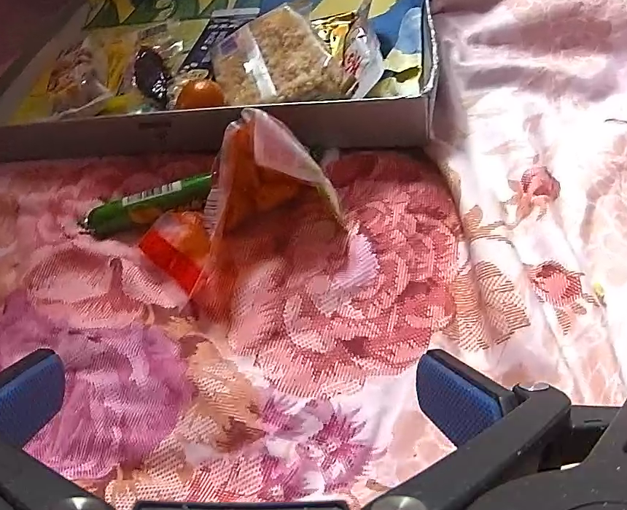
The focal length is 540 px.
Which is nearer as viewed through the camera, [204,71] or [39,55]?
[204,71]

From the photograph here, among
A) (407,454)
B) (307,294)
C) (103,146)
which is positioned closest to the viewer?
(407,454)

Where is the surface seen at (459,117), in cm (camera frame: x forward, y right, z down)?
(32.5, 9.3, -8.4)

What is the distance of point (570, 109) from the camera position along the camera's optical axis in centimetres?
31.5

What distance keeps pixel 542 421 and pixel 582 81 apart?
32.0cm

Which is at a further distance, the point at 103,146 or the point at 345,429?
the point at 103,146

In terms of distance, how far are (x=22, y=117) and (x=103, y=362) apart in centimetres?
27.6

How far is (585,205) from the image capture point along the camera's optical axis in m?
0.26

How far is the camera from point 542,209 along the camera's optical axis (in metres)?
0.26

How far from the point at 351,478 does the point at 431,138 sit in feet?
0.64

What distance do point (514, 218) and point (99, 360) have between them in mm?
214

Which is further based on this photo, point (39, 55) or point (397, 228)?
point (39, 55)

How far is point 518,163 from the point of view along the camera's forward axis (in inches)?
11.24

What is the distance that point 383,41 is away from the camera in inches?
15.21

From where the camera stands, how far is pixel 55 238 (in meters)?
0.30

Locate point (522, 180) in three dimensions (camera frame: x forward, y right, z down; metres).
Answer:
(0.276, 0.113, -0.038)

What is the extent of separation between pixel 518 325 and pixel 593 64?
22.3 centimetres

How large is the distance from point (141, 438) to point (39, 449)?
2.07 inches

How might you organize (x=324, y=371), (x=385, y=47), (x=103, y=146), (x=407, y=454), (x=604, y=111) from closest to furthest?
1. (x=407, y=454)
2. (x=324, y=371)
3. (x=604, y=111)
4. (x=103, y=146)
5. (x=385, y=47)

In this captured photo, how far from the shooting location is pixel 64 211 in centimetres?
31.4

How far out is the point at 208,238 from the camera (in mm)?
280

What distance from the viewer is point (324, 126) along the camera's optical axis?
0.31 metres

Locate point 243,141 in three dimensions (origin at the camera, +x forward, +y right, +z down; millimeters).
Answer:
(263, -34, -56)
